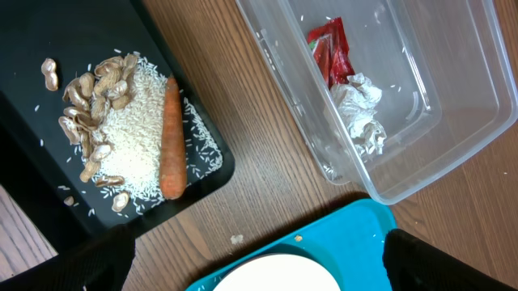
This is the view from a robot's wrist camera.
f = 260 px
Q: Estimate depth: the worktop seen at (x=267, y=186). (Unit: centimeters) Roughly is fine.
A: 32 cm.
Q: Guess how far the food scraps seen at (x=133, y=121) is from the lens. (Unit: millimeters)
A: 270 mm.
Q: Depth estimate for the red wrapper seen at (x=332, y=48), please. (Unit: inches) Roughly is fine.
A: 11 in.
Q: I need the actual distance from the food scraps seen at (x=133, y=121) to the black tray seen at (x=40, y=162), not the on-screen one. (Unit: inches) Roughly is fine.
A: 4 in.
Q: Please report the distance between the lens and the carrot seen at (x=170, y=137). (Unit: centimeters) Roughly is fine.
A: 27 cm.
